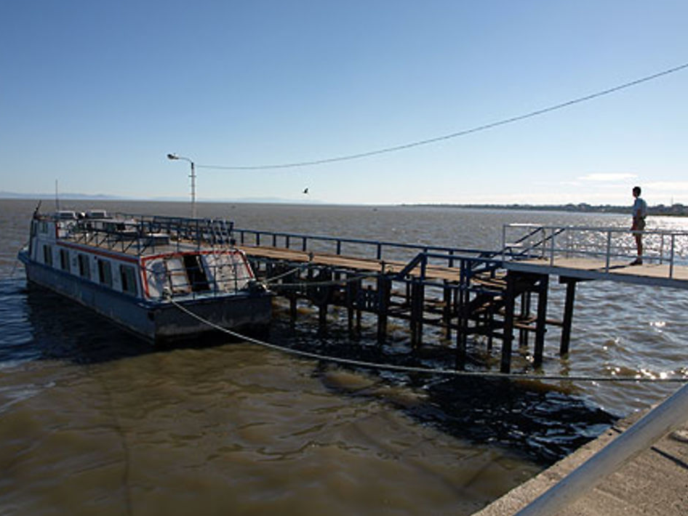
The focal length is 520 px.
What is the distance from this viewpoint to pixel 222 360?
51.9ft

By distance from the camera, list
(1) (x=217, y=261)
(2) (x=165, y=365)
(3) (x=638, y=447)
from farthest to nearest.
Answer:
(1) (x=217, y=261) > (2) (x=165, y=365) > (3) (x=638, y=447)

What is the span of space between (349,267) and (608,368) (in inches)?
354

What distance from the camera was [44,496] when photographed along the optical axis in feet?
28.9

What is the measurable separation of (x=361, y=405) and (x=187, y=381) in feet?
15.9

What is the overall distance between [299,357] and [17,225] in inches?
2692

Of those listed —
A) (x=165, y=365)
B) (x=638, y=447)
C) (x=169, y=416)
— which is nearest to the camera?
(x=638, y=447)

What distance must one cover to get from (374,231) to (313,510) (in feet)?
218

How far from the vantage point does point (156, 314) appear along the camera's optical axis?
16.1 m

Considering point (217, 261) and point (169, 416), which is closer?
point (169, 416)

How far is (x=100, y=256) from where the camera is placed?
19.8 m

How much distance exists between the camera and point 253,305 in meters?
17.8

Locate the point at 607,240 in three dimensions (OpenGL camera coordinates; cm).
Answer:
(636, 43, -1259)

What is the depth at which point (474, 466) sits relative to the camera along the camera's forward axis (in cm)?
988

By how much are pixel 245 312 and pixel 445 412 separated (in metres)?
8.07

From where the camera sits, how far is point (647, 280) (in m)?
11.7

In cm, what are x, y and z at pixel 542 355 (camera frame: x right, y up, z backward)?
(630, -308, -1654)

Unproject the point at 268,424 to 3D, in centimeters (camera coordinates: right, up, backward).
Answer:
(-169, -369, -1155)

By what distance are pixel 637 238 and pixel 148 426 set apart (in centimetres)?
1285

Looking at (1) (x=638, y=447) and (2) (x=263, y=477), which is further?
(2) (x=263, y=477)

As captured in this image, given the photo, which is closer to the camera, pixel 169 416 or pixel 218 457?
pixel 218 457

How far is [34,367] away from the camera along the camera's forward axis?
15.0 meters

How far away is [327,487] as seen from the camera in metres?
9.12
